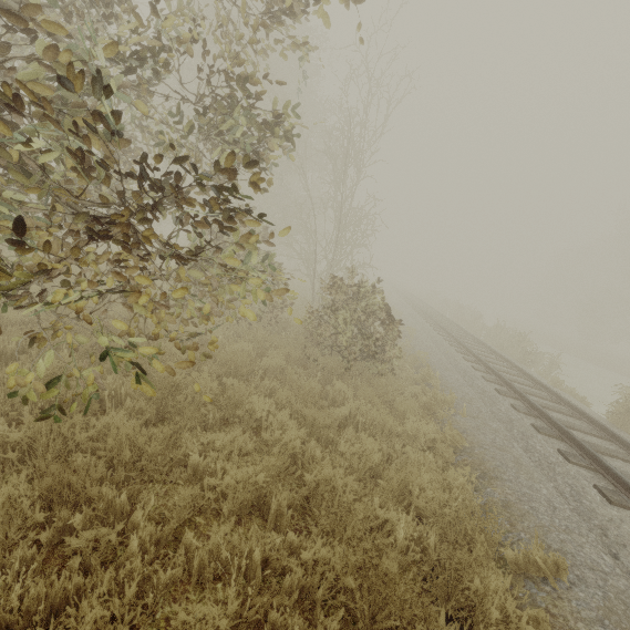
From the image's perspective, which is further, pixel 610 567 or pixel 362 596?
pixel 610 567

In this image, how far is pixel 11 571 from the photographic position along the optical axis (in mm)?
2537

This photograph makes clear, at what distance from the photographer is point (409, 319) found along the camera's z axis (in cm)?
1901

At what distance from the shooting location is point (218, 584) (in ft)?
9.89

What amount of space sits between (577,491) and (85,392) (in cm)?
632

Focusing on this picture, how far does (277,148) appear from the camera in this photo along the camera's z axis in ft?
15.5

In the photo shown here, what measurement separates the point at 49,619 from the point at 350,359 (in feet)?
19.1

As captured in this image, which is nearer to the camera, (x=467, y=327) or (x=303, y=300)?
(x=303, y=300)

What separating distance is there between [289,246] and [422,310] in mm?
11344

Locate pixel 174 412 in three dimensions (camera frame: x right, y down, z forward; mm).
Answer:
(-1934, 1340, 4898)

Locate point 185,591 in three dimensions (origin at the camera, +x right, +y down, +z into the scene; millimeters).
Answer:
(-1041, 2225, 2877)

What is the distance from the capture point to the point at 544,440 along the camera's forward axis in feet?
21.5

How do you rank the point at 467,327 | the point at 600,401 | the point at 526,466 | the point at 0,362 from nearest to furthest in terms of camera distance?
the point at 0,362 < the point at 526,466 < the point at 600,401 < the point at 467,327

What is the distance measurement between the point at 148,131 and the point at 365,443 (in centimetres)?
638

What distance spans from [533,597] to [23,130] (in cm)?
617

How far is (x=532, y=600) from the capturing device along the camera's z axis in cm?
336

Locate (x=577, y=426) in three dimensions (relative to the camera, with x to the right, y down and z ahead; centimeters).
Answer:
(578, 246, 781)

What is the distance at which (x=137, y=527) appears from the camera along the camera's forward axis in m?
3.10

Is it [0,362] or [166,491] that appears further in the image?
[0,362]

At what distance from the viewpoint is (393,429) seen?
5.76 meters

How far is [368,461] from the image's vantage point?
4689 millimetres

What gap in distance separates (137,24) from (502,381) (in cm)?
1051

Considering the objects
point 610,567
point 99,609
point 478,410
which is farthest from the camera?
point 478,410
